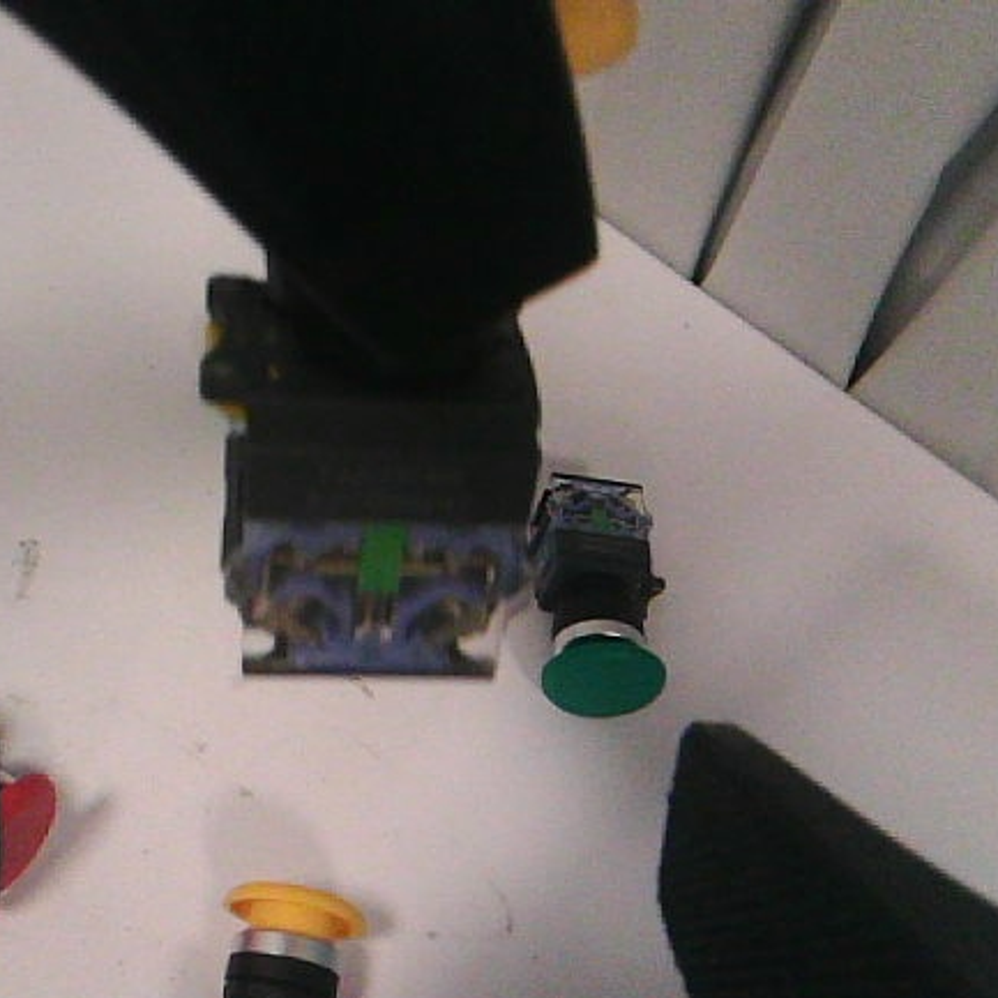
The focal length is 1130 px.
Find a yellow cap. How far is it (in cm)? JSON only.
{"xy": [289, 909], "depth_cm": 30.0}
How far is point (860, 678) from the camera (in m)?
0.403
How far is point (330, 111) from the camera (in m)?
0.090
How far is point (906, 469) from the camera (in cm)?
46.0
